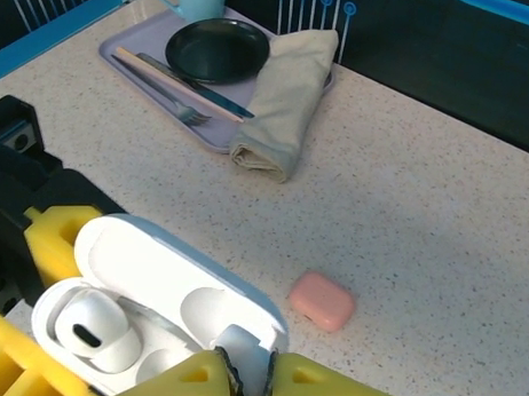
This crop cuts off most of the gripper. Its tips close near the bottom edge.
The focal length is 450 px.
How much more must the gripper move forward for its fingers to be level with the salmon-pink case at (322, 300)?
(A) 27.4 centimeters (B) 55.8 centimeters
(A)
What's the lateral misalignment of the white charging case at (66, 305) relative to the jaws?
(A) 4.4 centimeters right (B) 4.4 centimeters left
(B)
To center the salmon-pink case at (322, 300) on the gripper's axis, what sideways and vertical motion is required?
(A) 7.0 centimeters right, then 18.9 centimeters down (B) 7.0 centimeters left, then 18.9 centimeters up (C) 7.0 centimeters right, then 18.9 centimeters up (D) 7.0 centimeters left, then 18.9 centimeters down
(A)
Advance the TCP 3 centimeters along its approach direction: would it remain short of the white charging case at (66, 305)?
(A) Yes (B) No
(B)
